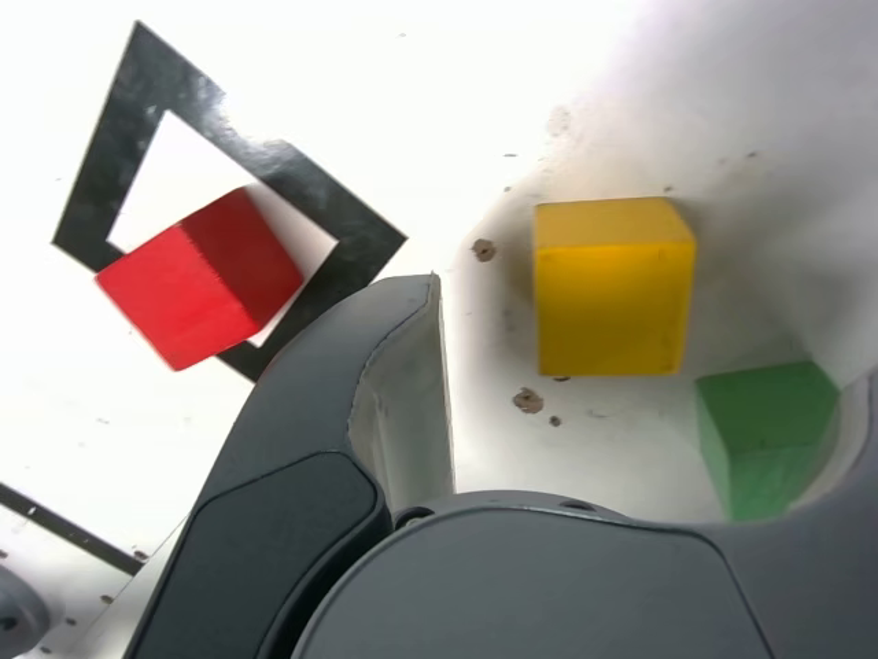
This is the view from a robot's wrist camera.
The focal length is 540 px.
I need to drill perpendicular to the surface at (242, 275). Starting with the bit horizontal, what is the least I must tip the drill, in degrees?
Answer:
0
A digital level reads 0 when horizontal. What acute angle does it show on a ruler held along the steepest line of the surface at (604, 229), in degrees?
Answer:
89
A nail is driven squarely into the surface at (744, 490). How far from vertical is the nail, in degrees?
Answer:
9
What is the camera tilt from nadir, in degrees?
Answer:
31
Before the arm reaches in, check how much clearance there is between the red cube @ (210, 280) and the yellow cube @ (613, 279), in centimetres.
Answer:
8.3
